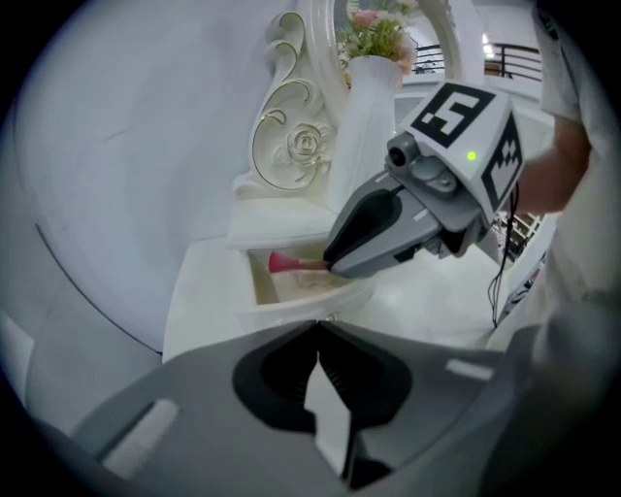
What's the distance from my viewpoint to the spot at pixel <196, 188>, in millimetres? Roughly 219 mm.
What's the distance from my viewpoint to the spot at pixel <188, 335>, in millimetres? Roughly 140 mm.
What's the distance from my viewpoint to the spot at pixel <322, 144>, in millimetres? Roughly 222 mm.
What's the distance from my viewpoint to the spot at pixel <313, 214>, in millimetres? Roughly 223 mm.
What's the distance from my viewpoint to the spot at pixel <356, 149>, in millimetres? Roughly 170 mm.
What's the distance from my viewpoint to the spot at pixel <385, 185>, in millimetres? Roughly 125 mm.
